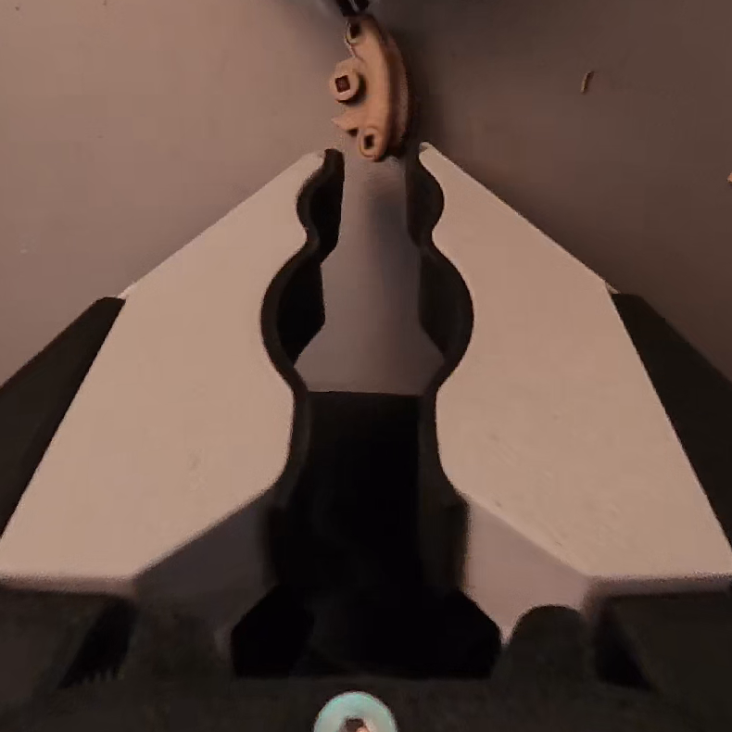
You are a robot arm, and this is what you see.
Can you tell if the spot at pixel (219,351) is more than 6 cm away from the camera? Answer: Yes
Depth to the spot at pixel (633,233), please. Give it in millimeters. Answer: Roughly 147 mm from the viewpoint.
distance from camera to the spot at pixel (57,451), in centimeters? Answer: That's 8 cm.
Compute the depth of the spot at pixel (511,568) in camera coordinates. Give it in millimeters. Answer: About 72 mm from the camera.
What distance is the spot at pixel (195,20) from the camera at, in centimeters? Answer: That's 17 cm.
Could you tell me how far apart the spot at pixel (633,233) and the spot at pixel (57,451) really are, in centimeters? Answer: Roughly 11 cm.
